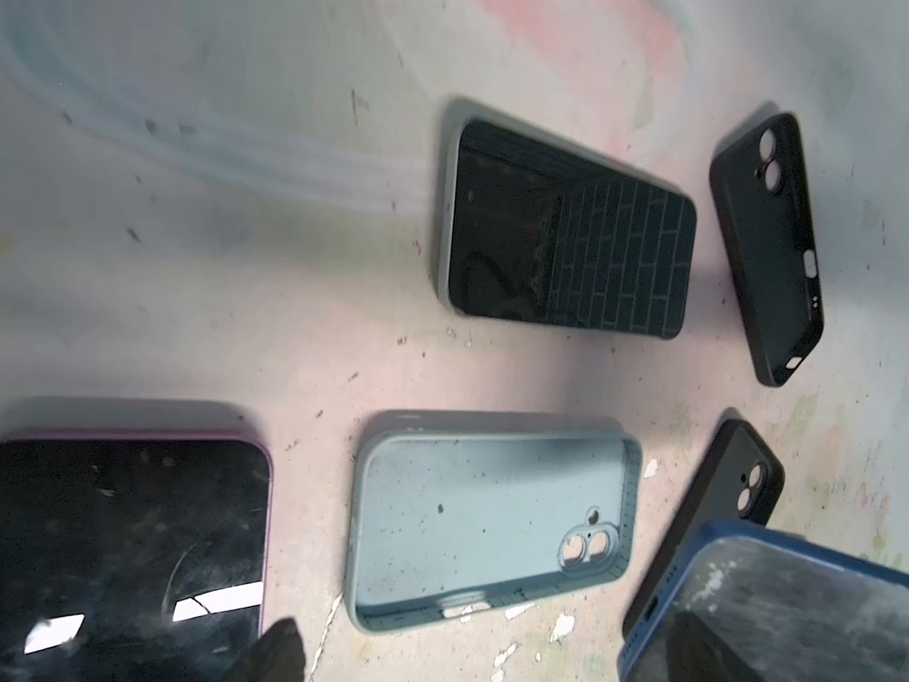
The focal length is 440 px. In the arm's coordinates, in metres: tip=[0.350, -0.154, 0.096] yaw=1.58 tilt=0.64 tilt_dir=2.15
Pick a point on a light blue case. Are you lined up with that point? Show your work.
Light blue case: at (480, 490)
Where the gripper would land, going straight down: (353, 491)
Error right in the image ≈ 0.056 m
Error up in the image ≈ -0.012 m
Image right, in the arm's axes = (cos(yaw), sin(yaw)) = (cos(1.58), sin(1.58)) = (-0.009, 1.000)
Image up, in the arm's axes = (-sin(yaw), cos(yaw)) = (-1.000, -0.009)
Move = error right × image right + error up × image up = 0.056 × (-0.009, 1.000) + (-0.012) × (-1.000, -0.009) = (0.011, 0.056) m
Target = tip + move = (0.350, -0.154) + (0.011, 0.056) = (0.361, -0.098) m
Length of the move = √(0.011² + 0.056²) = 0.057 m
Lined up (within 0.02 m)? 0.057 ≥ 0.02, so no
